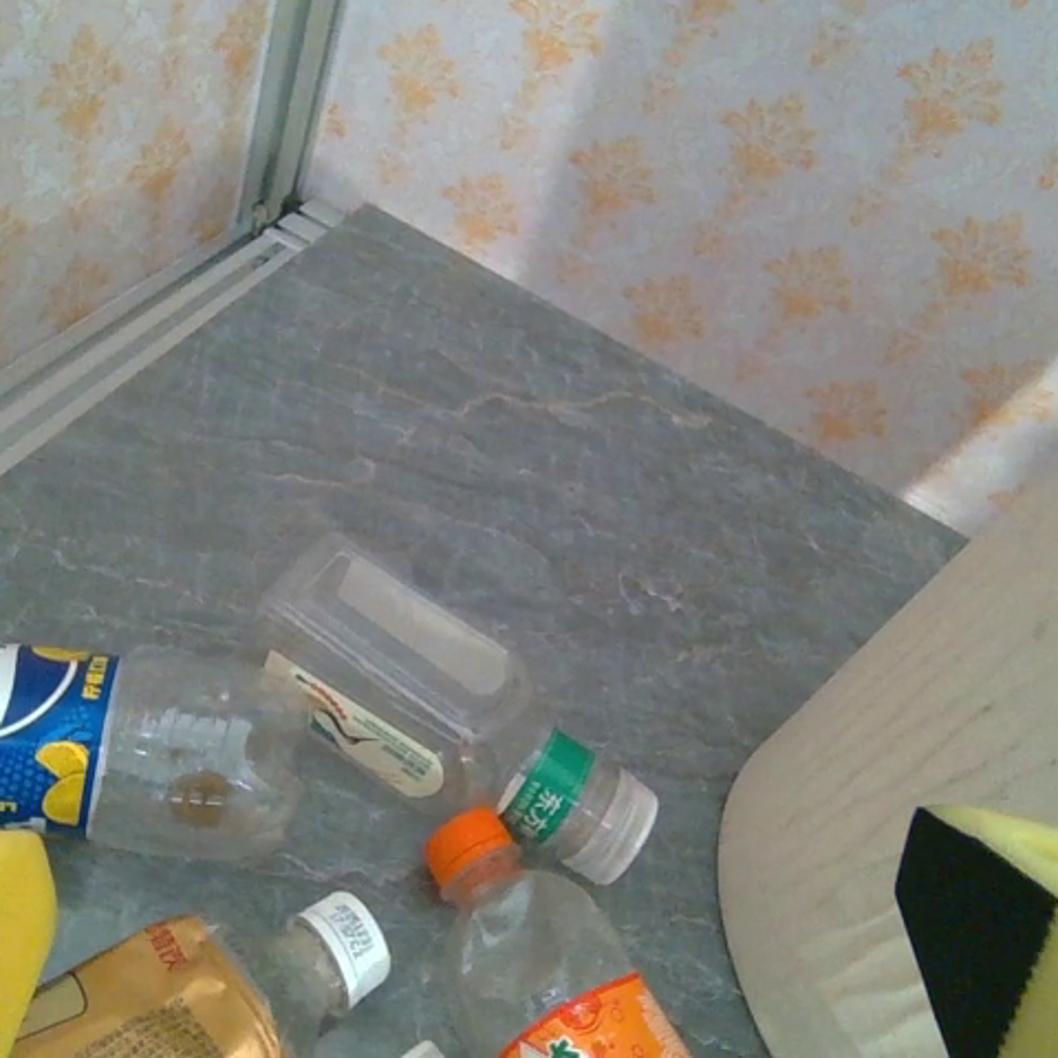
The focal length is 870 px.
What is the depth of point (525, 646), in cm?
40.6
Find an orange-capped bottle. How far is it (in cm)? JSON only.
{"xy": [547, 981], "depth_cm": 26.1}
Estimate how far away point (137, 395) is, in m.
0.423
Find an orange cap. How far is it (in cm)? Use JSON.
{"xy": [468, 836], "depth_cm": 30.1}
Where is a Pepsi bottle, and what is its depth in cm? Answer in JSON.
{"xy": [155, 748], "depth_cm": 25.9}
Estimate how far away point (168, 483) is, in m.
0.395
